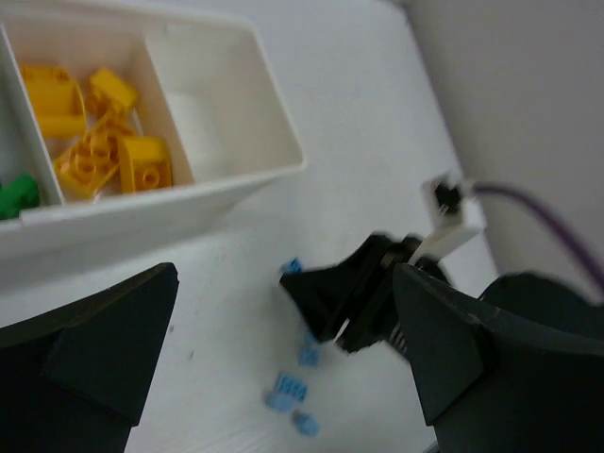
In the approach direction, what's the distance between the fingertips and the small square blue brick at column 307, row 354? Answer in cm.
4.9 cm
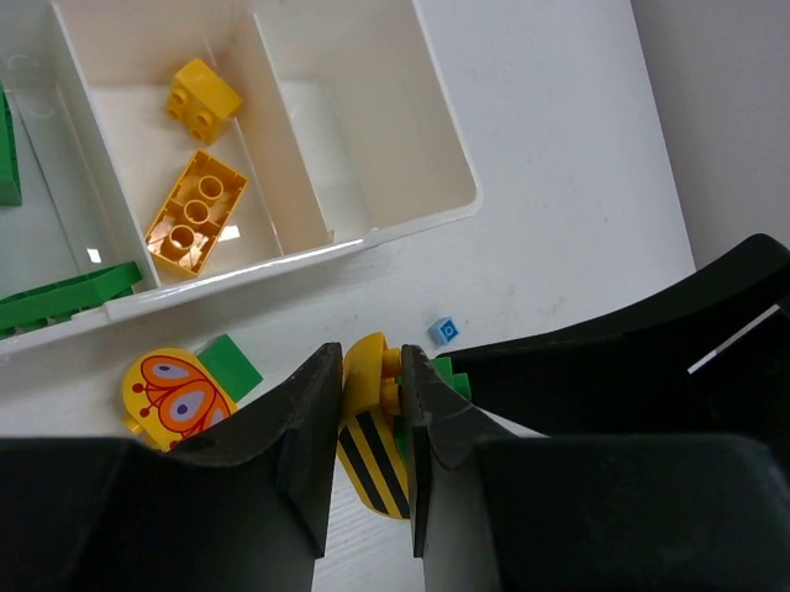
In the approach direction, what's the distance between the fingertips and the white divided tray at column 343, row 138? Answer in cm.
22.1 cm
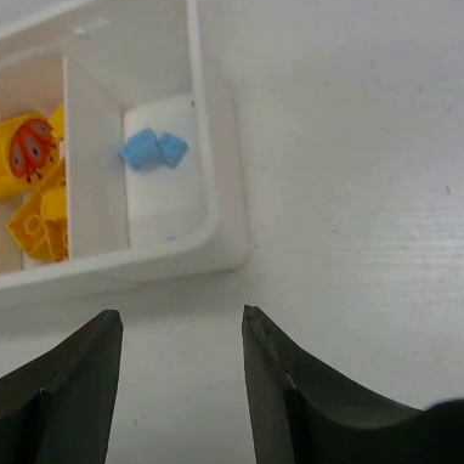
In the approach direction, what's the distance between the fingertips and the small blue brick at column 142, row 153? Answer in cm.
15.9 cm
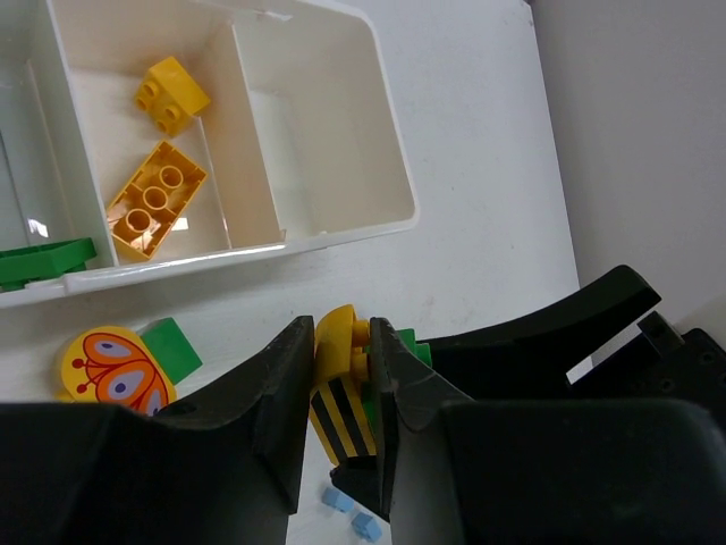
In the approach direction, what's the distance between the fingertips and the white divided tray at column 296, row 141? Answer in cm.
21.5 cm
